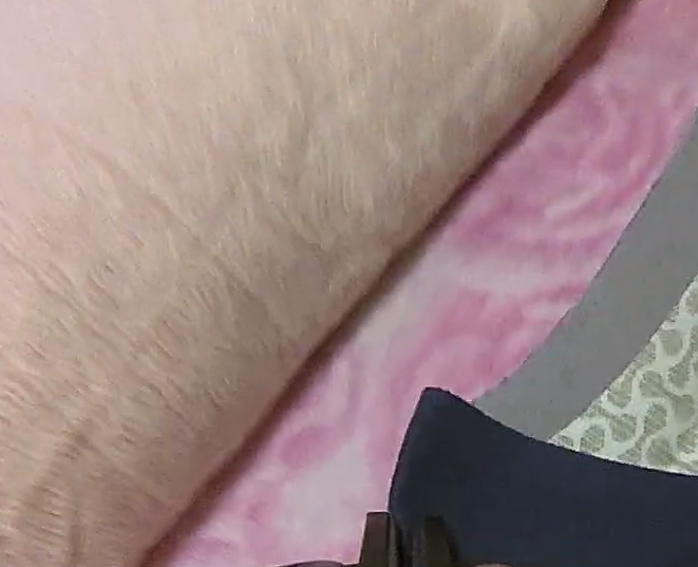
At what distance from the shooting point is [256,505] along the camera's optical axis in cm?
27.9

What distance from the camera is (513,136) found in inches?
13.17

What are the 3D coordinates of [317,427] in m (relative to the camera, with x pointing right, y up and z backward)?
(-0.011, -0.051, -0.287)

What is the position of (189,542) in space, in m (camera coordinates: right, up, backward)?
(-0.059, -0.092, -0.280)

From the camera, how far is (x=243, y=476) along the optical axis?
28.7cm

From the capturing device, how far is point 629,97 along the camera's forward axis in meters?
0.327

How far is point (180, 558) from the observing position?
278 millimetres

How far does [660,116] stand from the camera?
0.315 meters

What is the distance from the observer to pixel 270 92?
1.034 feet

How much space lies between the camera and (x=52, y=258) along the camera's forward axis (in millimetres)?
291

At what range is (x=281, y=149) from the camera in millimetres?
310
